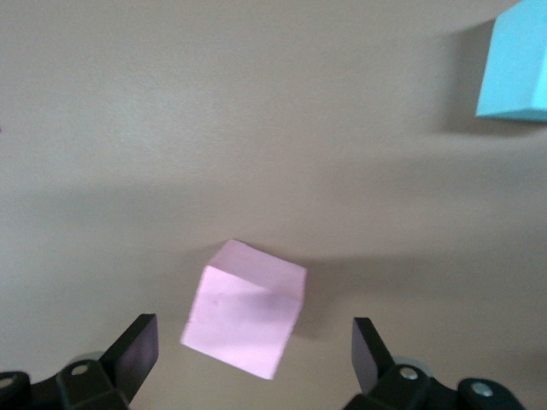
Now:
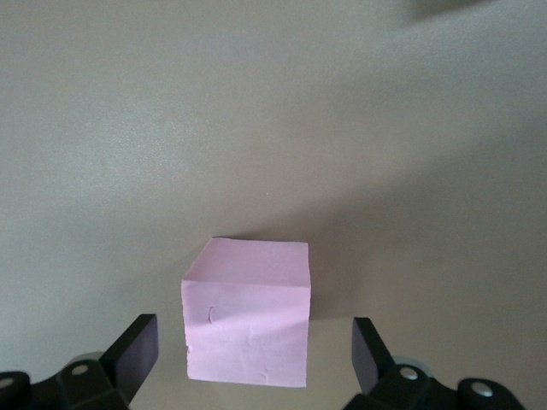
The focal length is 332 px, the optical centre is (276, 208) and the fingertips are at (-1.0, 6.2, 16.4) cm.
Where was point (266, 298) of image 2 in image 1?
[265, 300]
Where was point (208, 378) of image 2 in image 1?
[196, 348]
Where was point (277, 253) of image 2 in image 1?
[281, 268]
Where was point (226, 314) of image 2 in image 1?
[230, 302]
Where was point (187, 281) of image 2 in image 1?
[210, 267]
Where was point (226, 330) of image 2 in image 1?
[225, 314]
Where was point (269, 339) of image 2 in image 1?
[256, 332]
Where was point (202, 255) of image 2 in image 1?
[223, 250]
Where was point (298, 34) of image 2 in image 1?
[354, 111]
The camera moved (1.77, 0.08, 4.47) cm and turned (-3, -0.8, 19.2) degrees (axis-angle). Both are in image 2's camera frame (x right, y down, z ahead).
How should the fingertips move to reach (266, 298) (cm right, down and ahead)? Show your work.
In image 1: (265, 300)
Lens distortion: small
With the camera's turn undone = (265, 300) rotated by (3, 0.8, -19.2) degrees = (297, 280)
Disparity in x = 297 - 266 = 31 px
Pixels from centre = 297 - 276 = 21 px
Depth = (focal length * move right - pixels from centre * move ahead) / disparity = (332 * 1.77 - 21 * 4.47) / 31 = (587.64 - 93.87) / 31 = 493.77 / 31 = 15.9 cm
Right of the camera = (x - centre x) * depth / focal length = (266 - 276) * 15.9 / 332 = -0.5 cm
Down from the camera = (y - centre y) * depth / focal length = (298 - 208) * 15.9 / 332 = 4.3 cm
From the fingertips = (right, down, depth) - fingertips = (-0.5, 4.3, 15.9) - (-1.0, 6.2, 16.4) = (0.5, -1.9, -0.5) cm
If I closed now, would that point be between the fingertips? no
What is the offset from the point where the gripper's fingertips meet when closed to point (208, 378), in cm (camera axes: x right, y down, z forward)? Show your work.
In image 1: (196, 348)
Lens distortion: small
With the camera's turn undone = (196, 348) rotated by (3, 0.8, -19.2) degrees = (249, 345)
Disparity in x = 249 - 208 = 41 px
Pixels from centre = 249 - 276 = -27 px
Depth = (focal length * move right - pixels from centre * move ahead) / disparity = (332 * 1.77 - (-27) * 4.47) / 41 = (587.64 - (-120.69)) / 41 = 708.33 / 41 = 17.3 cm
Right of the camera = (x - centre x) * depth / focal length = (208 - 276) * 17.3 / 332 = -3.5 cm
Down from the camera = (y - centre y) * depth / focal length = (378 - 208) * 17.3 / 332 = 8.9 cm
From the fingertips = (right, down, depth) - fingertips = (-3.5, 8.9, 17.3) - (-1.0, 6.2, 16.4) = (-2.5, 2.7, 0.9) cm
If I closed now, would that point be between the fingertips? no
